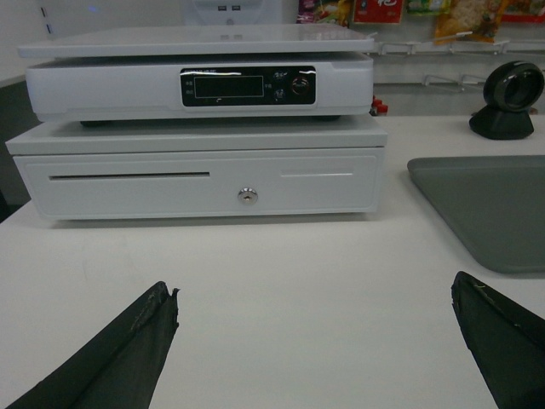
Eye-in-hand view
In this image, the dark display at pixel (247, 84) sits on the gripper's left.
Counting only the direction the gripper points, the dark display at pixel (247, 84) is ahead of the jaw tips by 27.9 centimetres.
